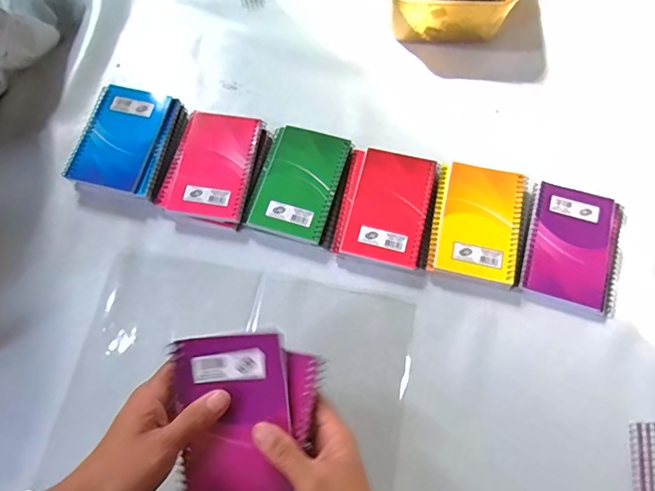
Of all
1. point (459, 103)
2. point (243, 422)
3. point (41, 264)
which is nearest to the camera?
point (243, 422)

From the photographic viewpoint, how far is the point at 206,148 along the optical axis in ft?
1.721

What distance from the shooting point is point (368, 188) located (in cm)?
50.7

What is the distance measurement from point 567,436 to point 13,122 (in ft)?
2.358

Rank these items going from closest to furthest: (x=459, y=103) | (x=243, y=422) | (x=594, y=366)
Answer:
(x=243, y=422)
(x=594, y=366)
(x=459, y=103)

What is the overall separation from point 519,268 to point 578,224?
3.36 inches

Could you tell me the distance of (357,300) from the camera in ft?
1.600

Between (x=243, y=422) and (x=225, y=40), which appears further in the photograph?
(x=225, y=40)

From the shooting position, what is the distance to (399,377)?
454mm

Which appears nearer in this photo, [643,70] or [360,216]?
[360,216]

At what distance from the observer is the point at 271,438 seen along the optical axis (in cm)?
32.1

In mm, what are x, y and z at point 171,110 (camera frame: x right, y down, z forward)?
(-185, -160, 546)

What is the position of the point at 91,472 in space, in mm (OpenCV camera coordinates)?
(-159, 153, 303)

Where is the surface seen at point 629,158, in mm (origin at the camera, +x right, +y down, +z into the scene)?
(345, -99, 537)

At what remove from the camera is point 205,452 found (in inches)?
12.86

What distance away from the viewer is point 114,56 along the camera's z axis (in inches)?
22.64

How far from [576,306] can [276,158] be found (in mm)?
357

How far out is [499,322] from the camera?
1.552 feet

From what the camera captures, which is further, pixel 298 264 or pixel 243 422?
pixel 298 264

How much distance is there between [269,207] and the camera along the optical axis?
50.0cm

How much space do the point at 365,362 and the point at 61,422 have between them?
0.311m

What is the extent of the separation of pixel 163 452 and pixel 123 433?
3.5cm

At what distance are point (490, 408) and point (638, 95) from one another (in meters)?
0.428
